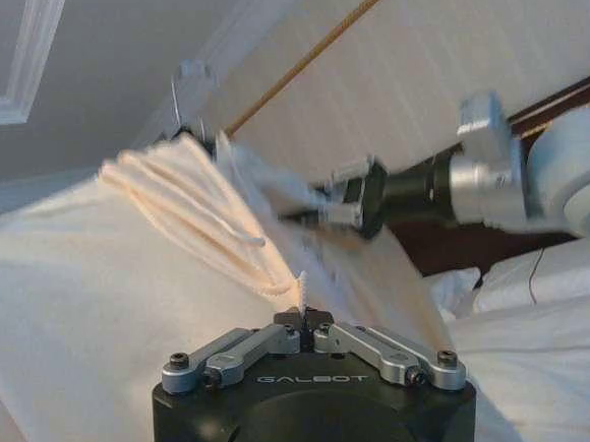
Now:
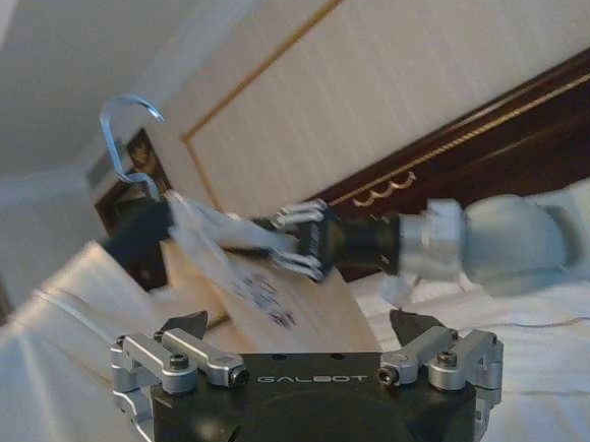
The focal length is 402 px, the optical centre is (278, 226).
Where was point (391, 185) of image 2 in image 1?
hidden
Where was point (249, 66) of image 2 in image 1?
[295, 57]
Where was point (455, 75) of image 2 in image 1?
[526, 59]
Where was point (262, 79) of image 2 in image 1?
[309, 70]
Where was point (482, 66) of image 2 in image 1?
[560, 47]
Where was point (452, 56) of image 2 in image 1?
[523, 37]
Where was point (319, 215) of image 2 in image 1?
moved
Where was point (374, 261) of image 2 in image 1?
moved
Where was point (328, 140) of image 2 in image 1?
[378, 133]
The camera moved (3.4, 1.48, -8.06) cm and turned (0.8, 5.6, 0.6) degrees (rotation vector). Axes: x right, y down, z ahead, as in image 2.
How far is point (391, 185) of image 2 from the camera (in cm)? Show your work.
Same point in image 1: hidden, so can't triangulate
Depth ≈ 194.6 cm
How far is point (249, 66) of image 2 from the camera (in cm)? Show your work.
Same point in image 1: (295, 57)
Lens distortion: small
Corrected for the turn = (295, 57) rotated by (-0.8, -5.6, -0.6) degrees = (254, 63)
Disparity in x = 254 - 249 = 5 px, too small to triangulate
Depth ≈ 231.5 cm
